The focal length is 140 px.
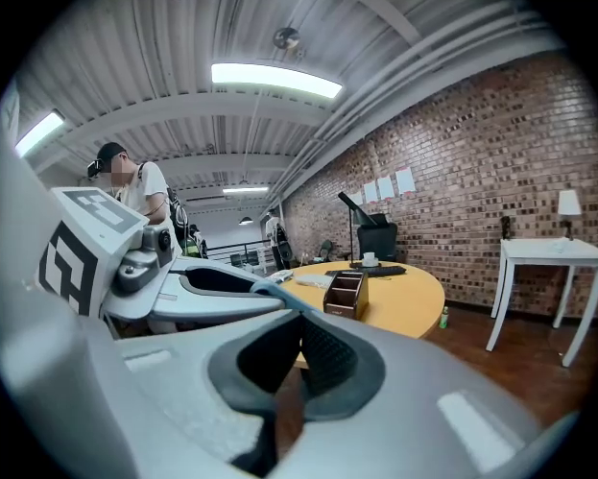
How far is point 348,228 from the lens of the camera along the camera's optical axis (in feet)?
8.452

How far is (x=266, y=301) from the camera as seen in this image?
11.3 centimetres

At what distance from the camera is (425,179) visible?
1.267 m

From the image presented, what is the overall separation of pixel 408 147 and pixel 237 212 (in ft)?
17.726

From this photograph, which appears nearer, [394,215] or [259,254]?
[394,215]

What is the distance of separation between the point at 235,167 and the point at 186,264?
3.498 metres

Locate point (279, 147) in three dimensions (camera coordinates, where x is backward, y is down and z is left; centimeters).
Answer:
(-295.0, -208.9, 44.2)

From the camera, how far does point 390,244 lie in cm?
152.5

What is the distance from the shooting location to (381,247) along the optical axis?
1.597 metres

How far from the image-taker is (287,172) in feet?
11.162

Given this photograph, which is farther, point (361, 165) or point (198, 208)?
point (198, 208)

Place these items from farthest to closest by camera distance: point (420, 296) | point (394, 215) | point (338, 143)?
point (338, 143) > point (394, 215) > point (420, 296)

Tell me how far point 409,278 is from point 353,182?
2105 millimetres

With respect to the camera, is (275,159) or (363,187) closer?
(363,187)

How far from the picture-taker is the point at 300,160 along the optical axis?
296.7 centimetres

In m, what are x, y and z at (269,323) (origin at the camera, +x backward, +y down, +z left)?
(-0.085, 0.054, 0.019)

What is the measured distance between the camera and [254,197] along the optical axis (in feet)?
17.106

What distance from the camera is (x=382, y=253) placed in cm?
158.6

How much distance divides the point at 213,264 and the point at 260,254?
4.493 m

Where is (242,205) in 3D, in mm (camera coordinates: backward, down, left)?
(-5274, -1282, 2167)

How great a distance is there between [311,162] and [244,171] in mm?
1639

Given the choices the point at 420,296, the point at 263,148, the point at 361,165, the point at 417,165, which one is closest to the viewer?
the point at 420,296

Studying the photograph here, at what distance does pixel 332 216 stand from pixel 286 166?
171.8cm
